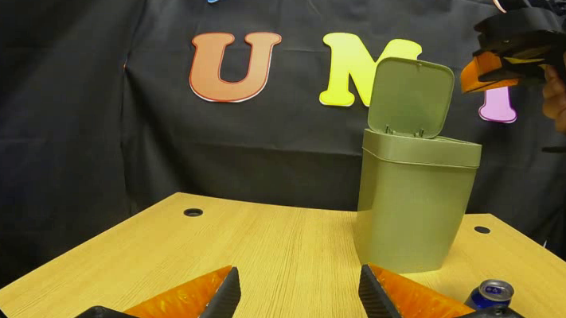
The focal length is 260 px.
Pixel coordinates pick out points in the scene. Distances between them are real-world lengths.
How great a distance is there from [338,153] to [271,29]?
50.1 cm

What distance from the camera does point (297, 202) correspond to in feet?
2.465

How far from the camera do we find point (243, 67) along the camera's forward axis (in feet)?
2.406

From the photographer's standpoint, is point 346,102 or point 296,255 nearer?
point 296,255

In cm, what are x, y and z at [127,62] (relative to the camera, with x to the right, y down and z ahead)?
(-57.7, -40.4, 74.5)

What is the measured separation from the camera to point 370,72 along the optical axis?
712mm

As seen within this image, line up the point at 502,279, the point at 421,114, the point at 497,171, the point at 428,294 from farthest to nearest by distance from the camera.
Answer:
the point at 497,171, the point at 421,114, the point at 502,279, the point at 428,294

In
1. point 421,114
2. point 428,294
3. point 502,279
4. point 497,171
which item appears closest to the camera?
point 428,294

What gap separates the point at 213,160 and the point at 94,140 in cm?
41.8

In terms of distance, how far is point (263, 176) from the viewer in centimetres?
75.2

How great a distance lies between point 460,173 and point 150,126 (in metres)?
0.856

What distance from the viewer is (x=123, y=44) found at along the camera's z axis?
2.276ft

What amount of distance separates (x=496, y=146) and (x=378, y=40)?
55.9cm

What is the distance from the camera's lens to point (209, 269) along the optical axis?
380 mm

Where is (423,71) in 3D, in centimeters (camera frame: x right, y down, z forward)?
(30.0, -22.1, 46.4)

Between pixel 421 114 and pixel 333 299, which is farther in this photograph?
pixel 421 114

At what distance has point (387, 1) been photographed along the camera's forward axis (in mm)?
681

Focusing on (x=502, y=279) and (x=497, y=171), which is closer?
(x=502, y=279)

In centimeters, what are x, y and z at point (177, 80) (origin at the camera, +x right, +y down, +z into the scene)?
(-34.6, -28.8, 74.1)

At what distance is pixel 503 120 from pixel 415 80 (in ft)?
1.508

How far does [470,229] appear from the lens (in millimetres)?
514

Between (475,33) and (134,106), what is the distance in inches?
49.31

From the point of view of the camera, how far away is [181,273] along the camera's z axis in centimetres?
35.6
